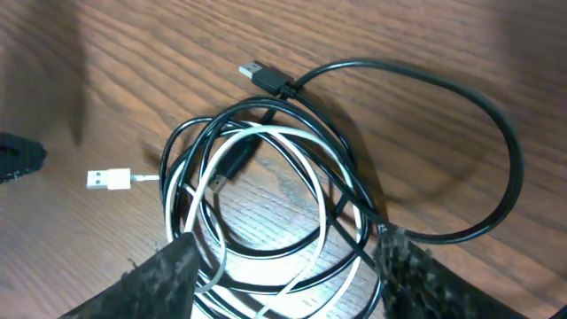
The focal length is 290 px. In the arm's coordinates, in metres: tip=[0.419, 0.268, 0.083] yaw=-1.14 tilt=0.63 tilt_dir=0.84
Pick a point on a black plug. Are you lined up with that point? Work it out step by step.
Black plug: pixel (258, 74)
Going straight down, the gripper lands at: (318, 235)
Offset right in the picture ~ -0.036 m
Offset up in the picture ~ 0.100 m
Picture right, in the arm's axes = (cos(yaw), sin(yaw)) = (cos(-1.14), sin(-1.14)) = (0.418, -0.909)
Picture up, in the arm's axes = (-sin(yaw), cos(yaw)) = (0.909, 0.418)
Move = offset right * picture right + offset up * picture up = -0.036 * (0.418, -0.909) + 0.100 * (0.909, 0.418) = (0.076, 0.075) m
Goal = tip + move = (0.419, 0.268) + (0.076, 0.075) = (0.495, 0.343) m
Distance to move = sqrt(0.076**2 + 0.075**2) = 0.107 m
Lined up (within 0.02 m)? 0.107 >= 0.02, so no
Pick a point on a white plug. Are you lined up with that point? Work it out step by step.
White plug: pixel (109, 180)
Going straight down, the gripper lands at: (318, 235)
Offset right in the picture ~ -0.161 m
Offset up in the picture ~ 0.033 m
Picture right, in the arm's axes = (cos(yaw), sin(yaw)) = (cos(-1.14), sin(-1.14)) = (0.418, -0.909)
Picture up, in the arm's axes = (-sin(yaw), cos(yaw)) = (0.909, 0.418)
Move = offset right * picture right + offset up * picture up = -0.161 * (0.418, -0.909) + 0.033 * (0.909, 0.418) = (-0.037, 0.160) m
Goal = tip + move = (0.419, 0.268) + (-0.037, 0.160) = (0.382, 0.428) m
Distance to move = sqrt((-0.037)**2 + 0.160**2) = 0.164 m
Lined up (within 0.02 m)? 0.164 >= 0.02, so no
